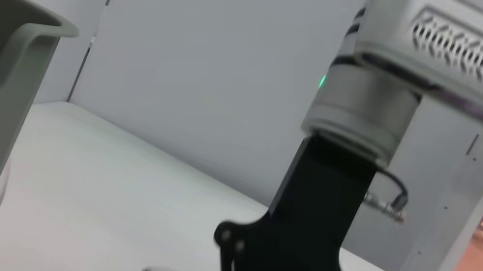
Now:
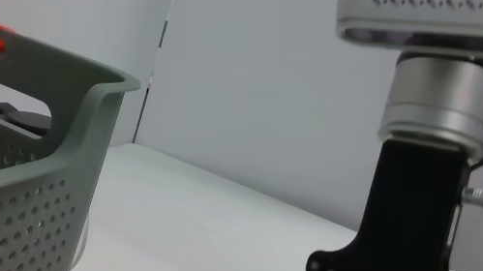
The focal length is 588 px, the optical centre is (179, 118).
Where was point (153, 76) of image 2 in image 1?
[96, 36]
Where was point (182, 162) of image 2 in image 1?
[116, 127]
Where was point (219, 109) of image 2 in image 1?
[160, 78]
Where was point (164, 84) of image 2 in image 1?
[106, 45]
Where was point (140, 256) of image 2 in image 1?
[60, 219]
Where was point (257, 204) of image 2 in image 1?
[187, 178]
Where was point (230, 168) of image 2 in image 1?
[164, 139]
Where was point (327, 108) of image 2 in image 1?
[268, 89]
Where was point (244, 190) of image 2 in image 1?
[176, 162]
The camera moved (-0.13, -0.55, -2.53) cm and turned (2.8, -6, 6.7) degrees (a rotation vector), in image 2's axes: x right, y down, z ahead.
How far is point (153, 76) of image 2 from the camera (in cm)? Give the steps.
Match in image 1: (96, 36)
Lens distortion: small
Without the rotation = (96, 36) rotated by (-2.8, 6, -6.7) degrees = (151, 72)
Disparity in y = 72 − 76 = -4 px, too small to triangulate
Depth by eye ≈ 94.9 cm
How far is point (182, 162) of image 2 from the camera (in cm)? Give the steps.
Match in image 1: (116, 127)
Lens distortion: small
Without the rotation = (116, 127) rotated by (-2.8, 6, -6.7) degrees = (181, 159)
Disparity in y = 159 − 162 = -3 px, too small to triangulate
Depth by eye ≈ 93.2 cm
